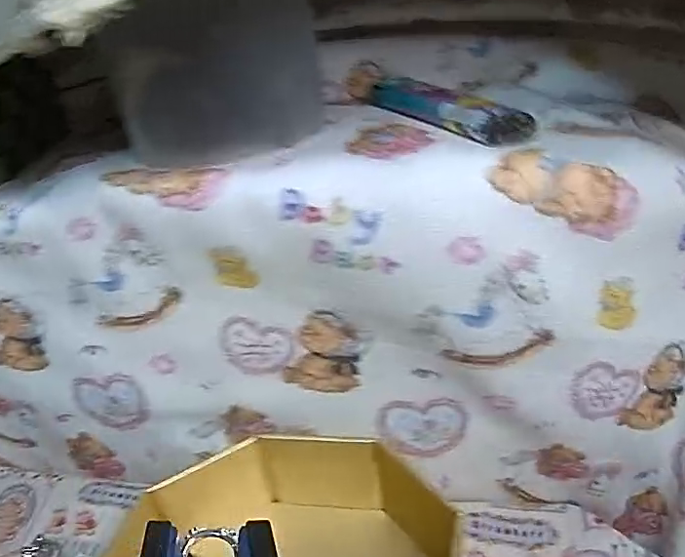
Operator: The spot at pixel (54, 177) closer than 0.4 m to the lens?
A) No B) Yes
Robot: B
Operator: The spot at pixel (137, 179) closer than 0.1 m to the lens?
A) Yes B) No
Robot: B
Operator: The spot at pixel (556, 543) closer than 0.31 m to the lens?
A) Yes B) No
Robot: A
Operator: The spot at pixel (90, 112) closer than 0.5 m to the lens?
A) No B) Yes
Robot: B
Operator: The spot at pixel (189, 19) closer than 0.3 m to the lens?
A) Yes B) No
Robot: A
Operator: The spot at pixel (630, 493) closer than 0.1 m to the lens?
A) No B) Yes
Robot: A
